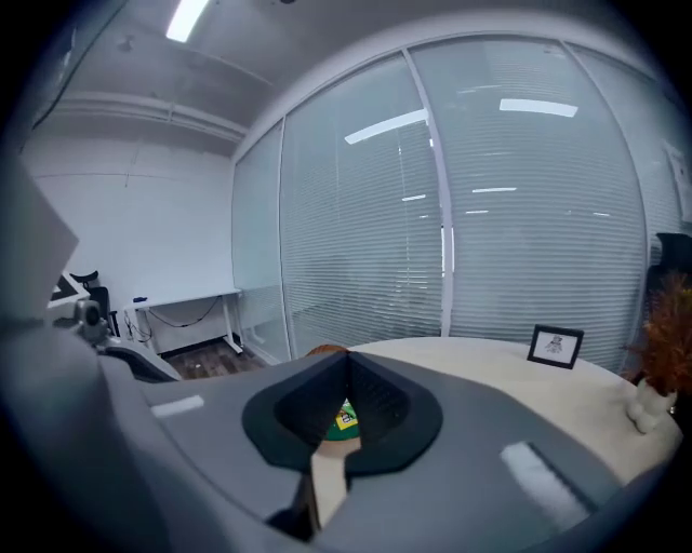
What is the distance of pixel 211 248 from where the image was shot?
1590 millimetres

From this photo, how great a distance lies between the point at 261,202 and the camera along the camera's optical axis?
51.56 inches

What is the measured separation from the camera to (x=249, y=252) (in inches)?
58.20

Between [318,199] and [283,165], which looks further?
[283,165]

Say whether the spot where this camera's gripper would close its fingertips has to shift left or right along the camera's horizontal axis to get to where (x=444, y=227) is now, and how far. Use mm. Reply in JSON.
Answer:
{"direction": "right", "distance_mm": 389}

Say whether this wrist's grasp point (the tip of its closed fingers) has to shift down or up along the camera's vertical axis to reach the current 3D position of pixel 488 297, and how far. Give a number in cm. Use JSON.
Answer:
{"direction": "down", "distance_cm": 4.2}

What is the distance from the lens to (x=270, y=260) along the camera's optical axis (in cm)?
125.9

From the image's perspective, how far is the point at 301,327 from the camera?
3.710ft

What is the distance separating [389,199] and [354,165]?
0.299m

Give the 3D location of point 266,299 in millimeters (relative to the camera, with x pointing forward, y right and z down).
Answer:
(1355, -738, 238)

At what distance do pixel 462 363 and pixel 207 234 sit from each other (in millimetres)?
2432

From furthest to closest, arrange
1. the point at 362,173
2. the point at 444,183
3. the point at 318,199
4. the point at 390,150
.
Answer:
the point at 318,199 > the point at 362,173 > the point at 390,150 > the point at 444,183

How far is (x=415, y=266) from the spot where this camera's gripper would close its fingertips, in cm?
65.0

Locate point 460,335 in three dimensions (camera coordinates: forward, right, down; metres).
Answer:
(0.584, 0.463, 0.262)

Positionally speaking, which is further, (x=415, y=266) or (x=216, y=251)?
(x=216, y=251)

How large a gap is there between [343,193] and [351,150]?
0.852 ft

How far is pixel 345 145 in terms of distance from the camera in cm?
80.5

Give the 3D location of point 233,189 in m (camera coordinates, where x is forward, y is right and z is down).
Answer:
(1.712, -1.502, -1.081)

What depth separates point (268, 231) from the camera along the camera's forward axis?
125.5 centimetres

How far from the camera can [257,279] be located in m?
1.409

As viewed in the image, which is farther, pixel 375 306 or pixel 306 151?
pixel 306 151

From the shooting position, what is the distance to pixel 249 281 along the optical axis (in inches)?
59.82

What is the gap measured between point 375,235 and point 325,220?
0.330 metres

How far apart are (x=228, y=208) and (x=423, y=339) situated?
2.417m

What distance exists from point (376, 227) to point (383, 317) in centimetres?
43.9

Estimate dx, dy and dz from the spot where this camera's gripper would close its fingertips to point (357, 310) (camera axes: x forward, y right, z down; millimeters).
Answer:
(752, 50, 147)

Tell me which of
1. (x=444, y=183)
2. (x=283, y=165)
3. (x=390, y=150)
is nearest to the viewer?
(x=444, y=183)
